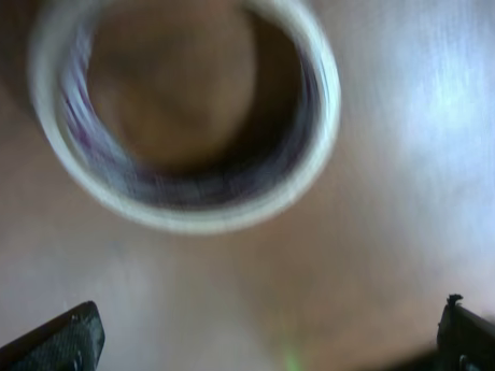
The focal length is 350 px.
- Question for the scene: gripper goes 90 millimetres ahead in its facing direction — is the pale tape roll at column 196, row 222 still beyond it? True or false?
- false
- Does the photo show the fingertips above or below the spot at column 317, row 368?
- above
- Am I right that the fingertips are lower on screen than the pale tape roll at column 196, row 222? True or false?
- true
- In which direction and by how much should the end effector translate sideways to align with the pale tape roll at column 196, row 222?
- left by 1.1 inches
